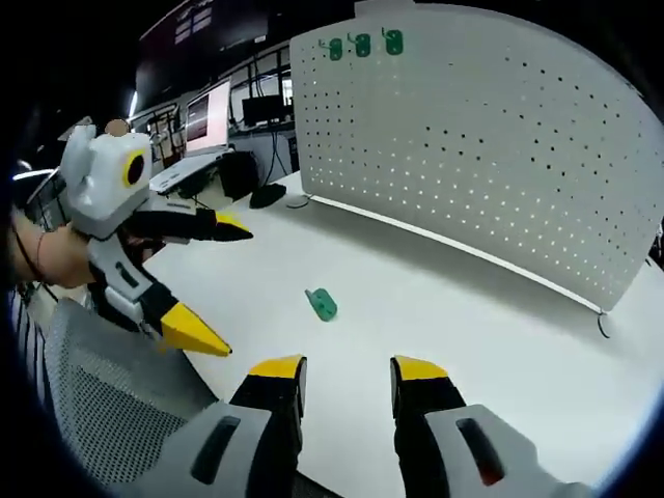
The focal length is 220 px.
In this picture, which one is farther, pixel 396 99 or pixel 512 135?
pixel 396 99

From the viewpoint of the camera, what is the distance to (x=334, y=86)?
0.290 meters

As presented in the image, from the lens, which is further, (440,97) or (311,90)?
(311,90)

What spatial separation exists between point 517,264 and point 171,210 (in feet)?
1.497

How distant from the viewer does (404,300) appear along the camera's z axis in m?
0.257

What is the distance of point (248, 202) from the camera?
1.627 feet

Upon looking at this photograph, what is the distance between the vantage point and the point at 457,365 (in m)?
0.184

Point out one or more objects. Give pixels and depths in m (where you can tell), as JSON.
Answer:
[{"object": "lit screen", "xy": [208, 114], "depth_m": 0.513}, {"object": "grey mesh chair", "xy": [104, 405]}]

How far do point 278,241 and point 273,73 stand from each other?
4975 millimetres

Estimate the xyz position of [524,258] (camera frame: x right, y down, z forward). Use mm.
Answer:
(282, 7, 260)

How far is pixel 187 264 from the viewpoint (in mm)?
324

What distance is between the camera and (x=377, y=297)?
0.264m

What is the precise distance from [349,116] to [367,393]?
384 millimetres

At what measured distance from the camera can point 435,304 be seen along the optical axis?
0.817 ft

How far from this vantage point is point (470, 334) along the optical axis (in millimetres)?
210

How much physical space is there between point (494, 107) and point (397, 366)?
0.992 ft

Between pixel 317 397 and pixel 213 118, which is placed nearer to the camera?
pixel 317 397

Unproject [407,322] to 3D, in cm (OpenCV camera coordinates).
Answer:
(7.0, 7.6, 23.2)
